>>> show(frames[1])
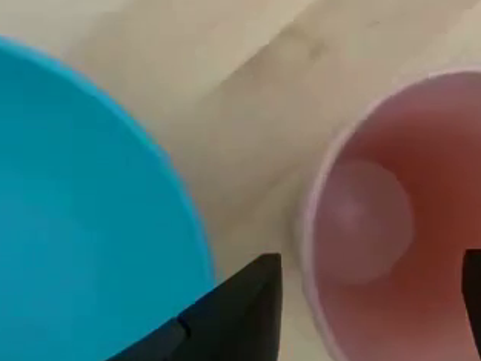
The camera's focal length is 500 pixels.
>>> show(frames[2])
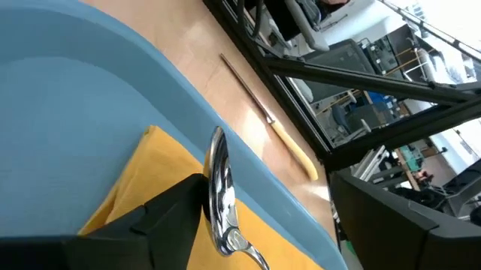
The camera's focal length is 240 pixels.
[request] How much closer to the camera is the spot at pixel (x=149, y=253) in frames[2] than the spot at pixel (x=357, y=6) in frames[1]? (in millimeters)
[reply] 157 mm.
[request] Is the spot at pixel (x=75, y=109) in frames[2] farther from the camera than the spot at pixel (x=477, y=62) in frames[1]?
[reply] Nope.
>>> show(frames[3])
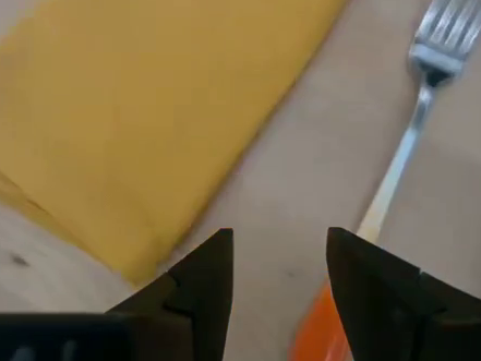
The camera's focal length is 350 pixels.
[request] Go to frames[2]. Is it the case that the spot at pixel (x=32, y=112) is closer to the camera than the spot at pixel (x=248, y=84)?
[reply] Yep.
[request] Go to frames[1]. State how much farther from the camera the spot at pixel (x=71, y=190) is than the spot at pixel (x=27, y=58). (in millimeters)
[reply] 60 mm.
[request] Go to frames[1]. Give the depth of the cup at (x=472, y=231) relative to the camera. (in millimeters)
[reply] 166 mm.
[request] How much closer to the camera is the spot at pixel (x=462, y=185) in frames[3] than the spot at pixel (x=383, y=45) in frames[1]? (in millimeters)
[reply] 65 mm.
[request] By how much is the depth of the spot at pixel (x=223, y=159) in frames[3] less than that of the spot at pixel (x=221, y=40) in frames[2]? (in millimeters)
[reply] 155 mm.
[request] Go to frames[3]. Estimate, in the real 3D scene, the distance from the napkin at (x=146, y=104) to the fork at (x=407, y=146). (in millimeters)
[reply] 116 mm.
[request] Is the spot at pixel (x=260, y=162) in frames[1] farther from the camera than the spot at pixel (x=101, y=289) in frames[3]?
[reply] Yep.
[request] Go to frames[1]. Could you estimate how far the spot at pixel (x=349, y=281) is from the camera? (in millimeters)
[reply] 211 mm.
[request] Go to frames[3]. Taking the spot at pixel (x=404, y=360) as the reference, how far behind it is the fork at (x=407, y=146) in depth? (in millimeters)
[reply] 91 mm.
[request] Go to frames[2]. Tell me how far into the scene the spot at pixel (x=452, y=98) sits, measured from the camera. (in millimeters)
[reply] 347 mm.
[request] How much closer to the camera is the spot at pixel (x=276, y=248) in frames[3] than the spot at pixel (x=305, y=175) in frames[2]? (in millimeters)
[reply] 199 mm.
